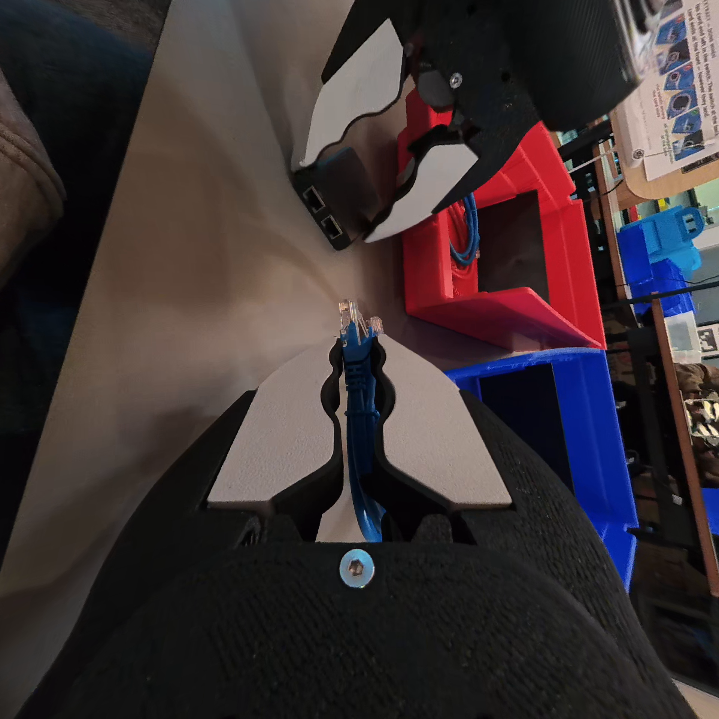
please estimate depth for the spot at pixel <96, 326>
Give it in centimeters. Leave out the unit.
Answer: 12.4
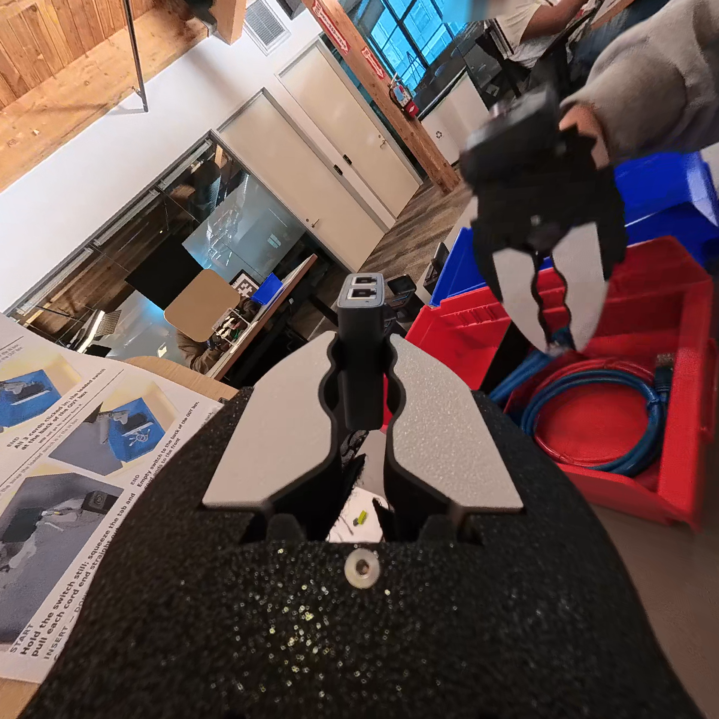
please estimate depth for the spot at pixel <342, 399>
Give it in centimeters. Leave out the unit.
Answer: 51.1
